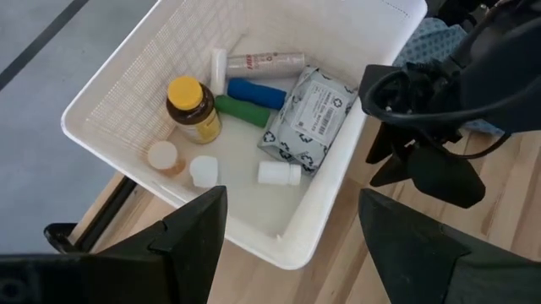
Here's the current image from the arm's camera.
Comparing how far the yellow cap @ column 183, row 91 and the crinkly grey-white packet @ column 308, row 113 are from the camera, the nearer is the yellow cap.
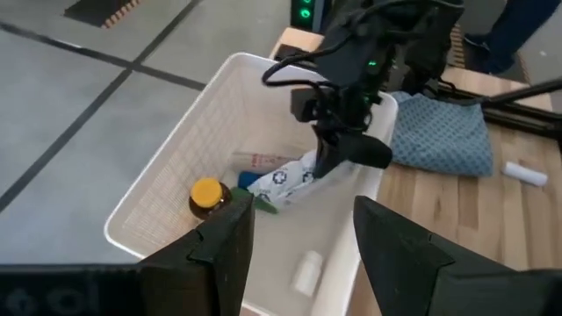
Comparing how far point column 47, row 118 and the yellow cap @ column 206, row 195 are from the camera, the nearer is the yellow cap @ column 206, row 195.
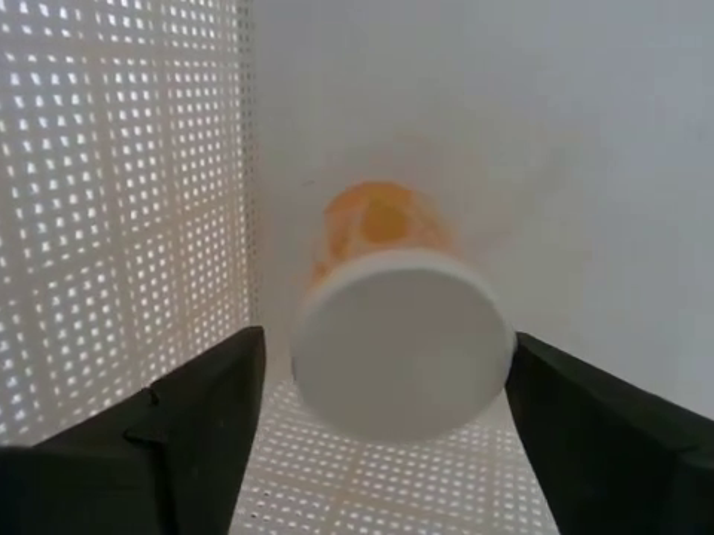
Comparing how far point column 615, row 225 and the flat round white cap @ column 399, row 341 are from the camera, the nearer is the flat round white cap @ column 399, row 341.
